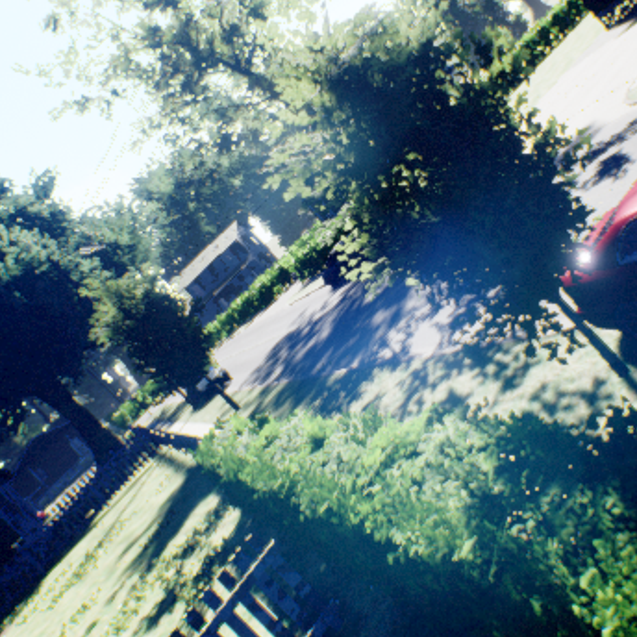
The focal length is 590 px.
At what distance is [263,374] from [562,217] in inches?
867

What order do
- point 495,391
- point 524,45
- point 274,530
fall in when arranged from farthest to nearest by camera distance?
point 524,45 → point 274,530 → point 495,391

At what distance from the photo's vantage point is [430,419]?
5.41 metres

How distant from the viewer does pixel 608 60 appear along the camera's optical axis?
916 inches

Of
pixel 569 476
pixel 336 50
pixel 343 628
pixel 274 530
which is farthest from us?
pixel 274 530

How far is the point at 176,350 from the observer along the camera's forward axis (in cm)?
2300

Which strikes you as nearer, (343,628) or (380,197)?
(380,197)

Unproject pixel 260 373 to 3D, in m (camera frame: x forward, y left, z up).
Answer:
(28.33, 2.69, -2.37)

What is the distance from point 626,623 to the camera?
277cm

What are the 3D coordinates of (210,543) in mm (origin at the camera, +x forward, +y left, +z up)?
(14182, 2399, -4913)

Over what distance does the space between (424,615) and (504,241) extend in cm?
401

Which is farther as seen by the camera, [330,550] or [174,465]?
[174,465]

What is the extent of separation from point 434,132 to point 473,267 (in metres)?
1.40

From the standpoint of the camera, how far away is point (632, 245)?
20.1ft

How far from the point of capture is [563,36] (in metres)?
48.1

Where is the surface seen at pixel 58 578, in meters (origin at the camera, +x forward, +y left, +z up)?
(25.82, 10.37, -10.18)

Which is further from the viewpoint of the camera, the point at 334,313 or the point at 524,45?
the point at 524,45

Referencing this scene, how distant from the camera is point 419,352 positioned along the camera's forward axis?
521 inches

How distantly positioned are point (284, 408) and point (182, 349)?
20.3 ft

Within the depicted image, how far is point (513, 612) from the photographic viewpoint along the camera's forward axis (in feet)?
13.4

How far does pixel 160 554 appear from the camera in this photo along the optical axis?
16.8 m

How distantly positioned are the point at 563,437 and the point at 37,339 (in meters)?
46.9

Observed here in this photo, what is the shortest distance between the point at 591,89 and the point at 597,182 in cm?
1092
